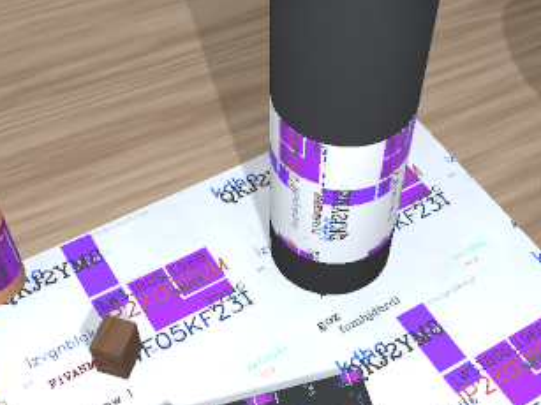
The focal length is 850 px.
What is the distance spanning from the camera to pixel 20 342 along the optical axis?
1.883ft

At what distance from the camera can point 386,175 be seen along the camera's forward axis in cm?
50.6

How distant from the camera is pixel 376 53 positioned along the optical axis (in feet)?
1.384

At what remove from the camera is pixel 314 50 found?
42.7 cm

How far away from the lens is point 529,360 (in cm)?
56.4

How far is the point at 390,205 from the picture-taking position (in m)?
0.539

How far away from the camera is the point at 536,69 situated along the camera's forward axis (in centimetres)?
74.1

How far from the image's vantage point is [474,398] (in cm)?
54.6

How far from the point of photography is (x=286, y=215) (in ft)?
1.801
